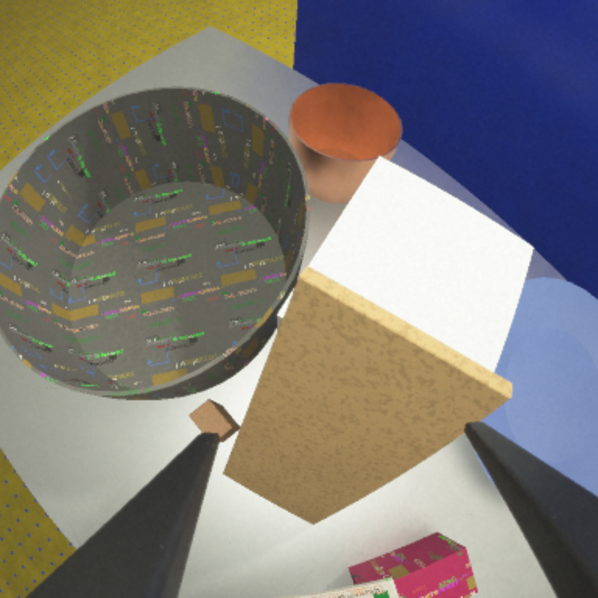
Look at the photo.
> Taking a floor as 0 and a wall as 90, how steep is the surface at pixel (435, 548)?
around 90 degrees
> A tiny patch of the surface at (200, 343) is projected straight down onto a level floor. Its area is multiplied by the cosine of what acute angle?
around 0 degrees
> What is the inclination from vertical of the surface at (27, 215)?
around 3 degrees
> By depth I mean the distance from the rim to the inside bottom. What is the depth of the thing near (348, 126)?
around 3.4in
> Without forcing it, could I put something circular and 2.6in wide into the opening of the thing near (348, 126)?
yes
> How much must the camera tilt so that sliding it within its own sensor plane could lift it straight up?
around 71 degrees
